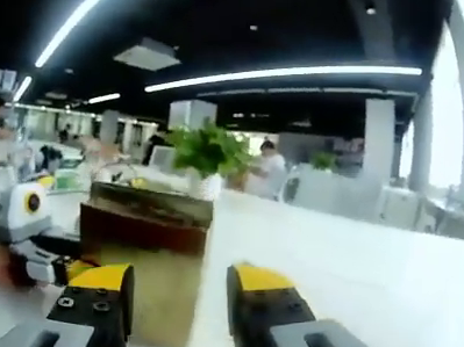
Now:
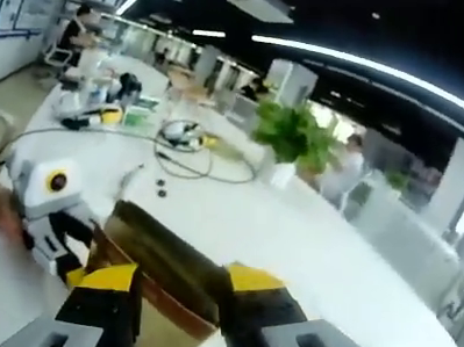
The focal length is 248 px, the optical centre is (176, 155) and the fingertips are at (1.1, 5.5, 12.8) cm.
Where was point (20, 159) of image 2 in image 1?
out of view
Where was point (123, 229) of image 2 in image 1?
[109, 203]
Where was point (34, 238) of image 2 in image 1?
[25, 255]
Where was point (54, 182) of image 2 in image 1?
[30, 203]
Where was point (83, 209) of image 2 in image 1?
[57, 230]
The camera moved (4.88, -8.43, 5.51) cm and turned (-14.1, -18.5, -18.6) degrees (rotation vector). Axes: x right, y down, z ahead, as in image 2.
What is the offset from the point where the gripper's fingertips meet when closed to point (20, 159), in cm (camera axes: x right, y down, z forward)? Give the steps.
Same point in image 1: out of view, so can't triangulate
Estimated depth ≈ 22.9 cm
Right of the camera ≈ -16.9 cm
Down from the camera ≈ 0.4 cm
Offset = (right, down, depth) − fingertips = (-16.9, 0.4, 22.9) − (1.1, 5.5, 12.8) = (-18.0, -5.1, 10.1) cm
Between the fingers? no
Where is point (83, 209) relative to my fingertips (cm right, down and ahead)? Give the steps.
Same point in image 1: (57, 230)
Lens distortion: large, but it mostly cancels out here
Without the rotation = (57, 230) rotated by (14.1, 18.5, 18.6) degrees = (140, 139)
Shift in y = 139 − 209 = -70 px
Pixels from centre = 139 − 155 = -16 px
Depth = (focal length × move down − pixels from centre × move ahead) / shift = (248 × (-8.43) − (-16) × 5.51) / (-70) = (-2090.64 − (-88.16)) / (-70) = -2002.48 / (-70) = 28.6 cm
Right of the camera ≈ -11.6 cm
Down from the camera ≈ 6.7 cm
Offset = (right, down, depth) − fingertips = (-11.6, 6.7, 28.6) − (1.1, 5.5, 12.8) = (-12.7, 1.2, 15.8) cm
Between the fingers? no
